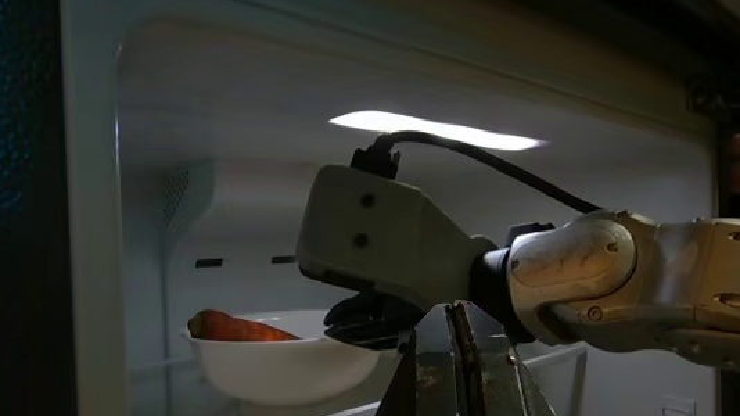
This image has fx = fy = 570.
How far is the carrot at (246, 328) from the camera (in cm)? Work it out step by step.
True size ≈ 6.8 cm
Opposite edges: (189, 322), (288, 333)
Size in pixels = √((288 - 189)² + (333 - 322)²) = 100 px
Depth = focal length · true size / size in pixels = 570 · 6.8 / 100 = 38.8 cm
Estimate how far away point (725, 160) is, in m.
0.474
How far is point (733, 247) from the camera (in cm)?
21.0
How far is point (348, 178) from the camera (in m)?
0.224
